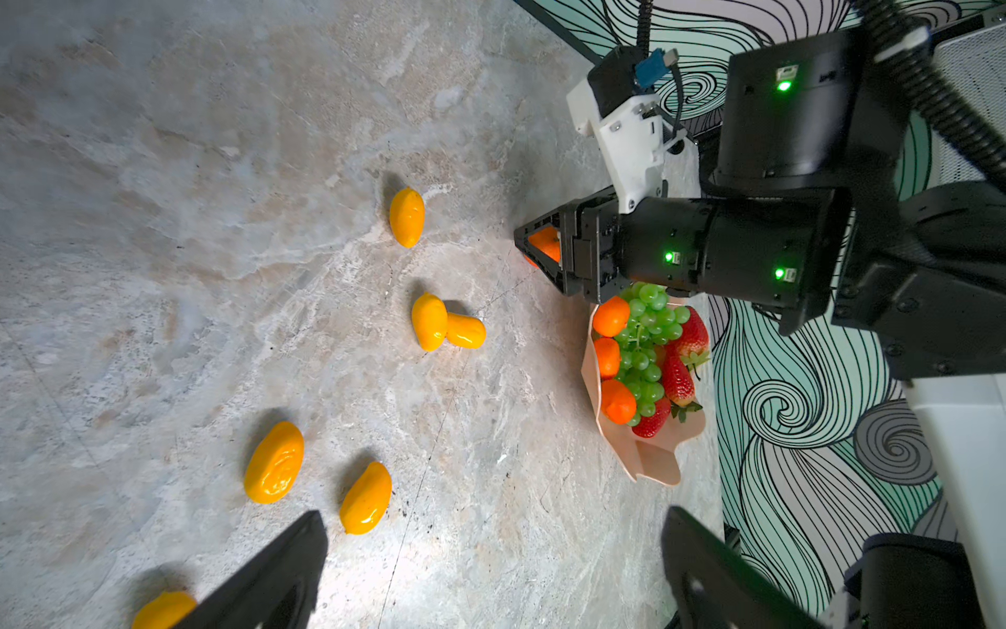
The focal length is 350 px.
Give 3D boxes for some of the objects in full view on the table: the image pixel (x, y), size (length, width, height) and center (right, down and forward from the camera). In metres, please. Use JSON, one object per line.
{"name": "yellow mango", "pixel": [274, 466], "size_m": [0.038, 0.022, 0.021], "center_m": [-0.126, 0.075, 0.190]}
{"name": "yellow mango", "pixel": [407, 211], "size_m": [0.035, 0.018, 0.024], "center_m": [-0.071, -0.062, 0.249]}
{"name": "yellow mango", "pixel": [429, 314], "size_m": [0.035, 0.020, 0.023], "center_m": [-0.056, 0.006, 0.257]}

